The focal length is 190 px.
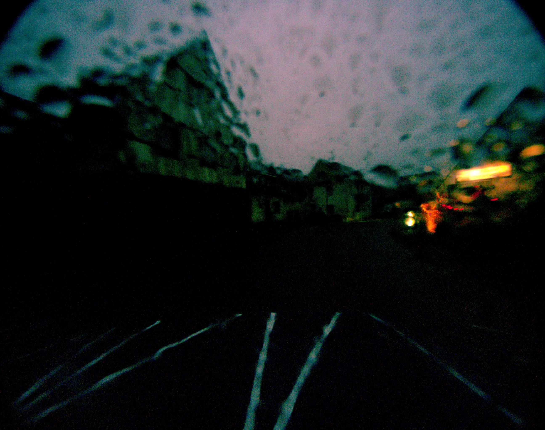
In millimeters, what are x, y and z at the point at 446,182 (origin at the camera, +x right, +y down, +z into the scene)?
(11273, -2274, 12451)

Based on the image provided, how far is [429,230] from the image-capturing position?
14799 millimetres

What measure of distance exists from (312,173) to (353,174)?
7285 mm

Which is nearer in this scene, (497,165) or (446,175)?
(497,165)

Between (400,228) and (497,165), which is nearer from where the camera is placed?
(497,165)

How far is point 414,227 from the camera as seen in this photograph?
17.5 metres

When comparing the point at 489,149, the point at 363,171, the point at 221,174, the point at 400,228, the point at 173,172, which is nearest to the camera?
the point at 173,172

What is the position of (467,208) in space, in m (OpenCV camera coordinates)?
(11.84, -0.54, 11.71)

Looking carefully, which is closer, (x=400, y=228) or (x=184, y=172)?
(x=184, y=172)

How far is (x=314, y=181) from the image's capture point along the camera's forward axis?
113 ft

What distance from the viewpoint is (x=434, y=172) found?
44348 millimetres

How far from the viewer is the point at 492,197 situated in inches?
429

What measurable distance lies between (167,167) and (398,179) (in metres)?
58.5

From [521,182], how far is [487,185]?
1207 millimetres

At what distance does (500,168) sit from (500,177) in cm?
50

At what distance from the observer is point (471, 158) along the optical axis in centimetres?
1145

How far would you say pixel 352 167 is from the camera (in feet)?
132

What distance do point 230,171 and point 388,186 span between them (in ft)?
176

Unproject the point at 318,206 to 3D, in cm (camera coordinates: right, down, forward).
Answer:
(797, -187, 3414)

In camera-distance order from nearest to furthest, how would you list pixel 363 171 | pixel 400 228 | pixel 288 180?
pixel 400 228
pixel 288 180
pixel 363 171

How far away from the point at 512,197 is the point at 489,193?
0.90 metres

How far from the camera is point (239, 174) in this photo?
10601mm

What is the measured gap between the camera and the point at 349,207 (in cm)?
3058
